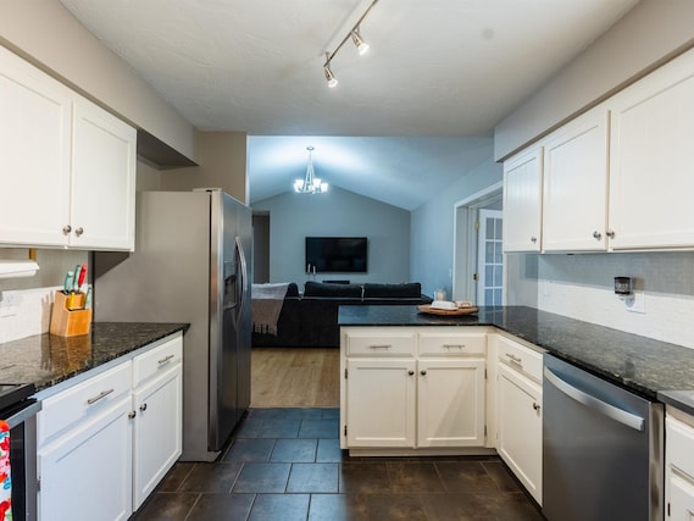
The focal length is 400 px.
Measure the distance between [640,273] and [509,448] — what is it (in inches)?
44.5

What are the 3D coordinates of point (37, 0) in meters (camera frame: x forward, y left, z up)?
(1.50, 1.14, 0.96)

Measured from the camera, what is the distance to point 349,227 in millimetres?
9242

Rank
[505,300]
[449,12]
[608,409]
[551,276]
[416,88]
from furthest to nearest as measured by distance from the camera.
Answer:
[505,300] > [551,276] > [416,88] > [449,12] > [608,409]

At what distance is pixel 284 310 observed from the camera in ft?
17.1

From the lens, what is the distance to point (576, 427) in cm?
153

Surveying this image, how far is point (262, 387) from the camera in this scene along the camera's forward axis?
3.78 meters

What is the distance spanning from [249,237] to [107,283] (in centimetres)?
98

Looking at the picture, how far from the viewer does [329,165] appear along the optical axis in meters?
7.48

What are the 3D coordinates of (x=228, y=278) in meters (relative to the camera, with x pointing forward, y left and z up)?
(2.53, 0.74, -0.11)

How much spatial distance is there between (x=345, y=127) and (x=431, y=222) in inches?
166

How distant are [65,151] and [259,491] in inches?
73.1

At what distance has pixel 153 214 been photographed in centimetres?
238

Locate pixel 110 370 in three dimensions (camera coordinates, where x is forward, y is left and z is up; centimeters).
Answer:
(162, 95, -44)

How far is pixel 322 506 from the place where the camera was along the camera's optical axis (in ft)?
6.51

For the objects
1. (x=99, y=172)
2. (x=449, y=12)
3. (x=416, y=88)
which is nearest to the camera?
(x=449, y=12)

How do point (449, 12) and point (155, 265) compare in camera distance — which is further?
point (155, 265)

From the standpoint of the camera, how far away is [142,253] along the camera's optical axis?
2373 millimetres

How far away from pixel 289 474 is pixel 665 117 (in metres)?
2.42

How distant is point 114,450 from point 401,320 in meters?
1.58

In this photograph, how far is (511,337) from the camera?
2.16m

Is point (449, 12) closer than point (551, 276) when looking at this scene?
Yes
